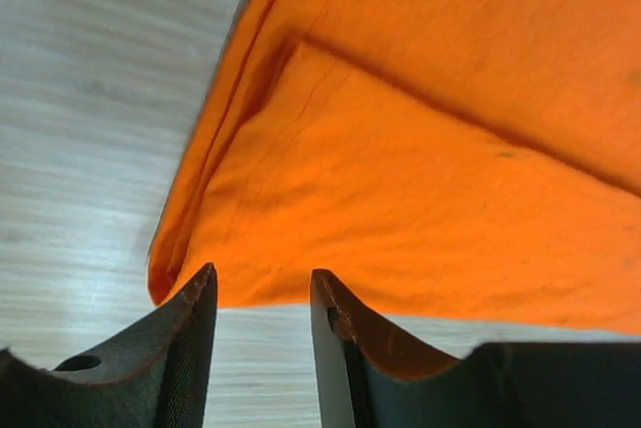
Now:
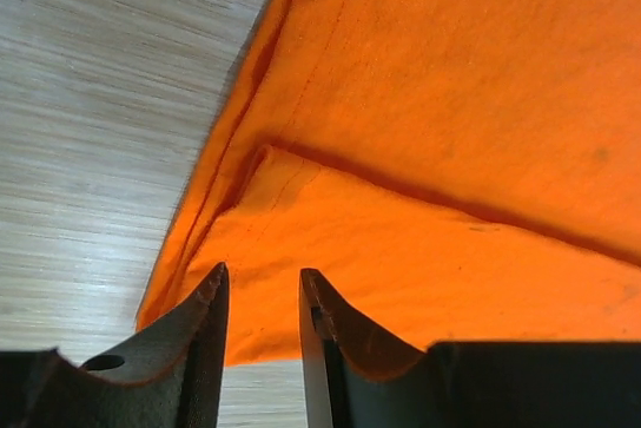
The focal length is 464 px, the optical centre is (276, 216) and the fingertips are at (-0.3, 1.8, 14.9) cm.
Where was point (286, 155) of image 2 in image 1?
[317, 51]
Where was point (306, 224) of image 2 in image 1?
[332, 142]
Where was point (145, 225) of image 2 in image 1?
[162, 140]
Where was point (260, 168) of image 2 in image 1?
[289, 65]
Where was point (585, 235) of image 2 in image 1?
[613, 172]
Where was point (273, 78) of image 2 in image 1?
out of view
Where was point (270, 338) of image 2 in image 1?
[288, 280]
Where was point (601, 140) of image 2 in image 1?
[636, 61]
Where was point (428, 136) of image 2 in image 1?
[461, 43]
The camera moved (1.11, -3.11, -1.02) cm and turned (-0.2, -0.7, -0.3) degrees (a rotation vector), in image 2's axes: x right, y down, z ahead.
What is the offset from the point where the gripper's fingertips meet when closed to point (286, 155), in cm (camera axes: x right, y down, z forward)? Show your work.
Same point in image 1: (317, 51)
Lens distortion: small
With the camera's turn undone = (317, 51) rotated by (0.2, 0.7, 0.3) degrees = (324, 49)
Disparity in y = 49 - 155 = -106 px
Pixels from centre = 49 - 216 = -167 px
Depth = (focal length · move down - pixels from centre · move ahead) / disparity = (464 · (-3.11) - (-167) · (-1.02)) / (-106) = (-1443.04 - 170.34) / (-106) = -1613.38 / (-106) = 15.2 cm
Right of the camera = (x - centre x) · depth / focal length = (286 - 276) · 15.2 / 464 = 0.3 cm
Down from the camera = (y - centre y) · depth / focal length = (155 - 216) · 15.2 / 464 = -2.0 cm
From the fingertips = (right, down, depth) - fingertips = (0.3, -2.0, 15.2) - (-0.3, 1.8, 14.9) = (0.6, -3.8, 0.3) cm
Between the fingers? no
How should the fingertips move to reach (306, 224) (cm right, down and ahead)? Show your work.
Same point in image 1: (332, 142)
Lens distortion: small
With the camera's turn undone = (332, 142) rotated by (0.2, 0.7, 0.3) degrees = (338, 141)
Disparity in y = 141 - 224 = -83 px
Pixels from centre = 141 - 216 = -75 px
Depth = (focal length · move down - pixels from centre · move ahead) / disparity = (464 · (-3.11) - (-75) · (-1.02)) / (-83) = (-1443.04 - 76.5) / (-83) = -1519.54 / (-83) = 18.3 cm
Right of the camera = (x - centre x) · depth / focal length = (306 - 276) · 18.3 / 464 = 1.2 cm
Down from the camera = (y - centre y) · depth / focal length = (224 - 216) · 18.3 / 464 = 0.3 cm
From the fingertips = (right, down, depth) - fingertips = (1.2, 0.3, 18.3) - (-0.3, 1.8, 14.9) = (1.5, -1.5, 3.4) cm
Between the fingers? no
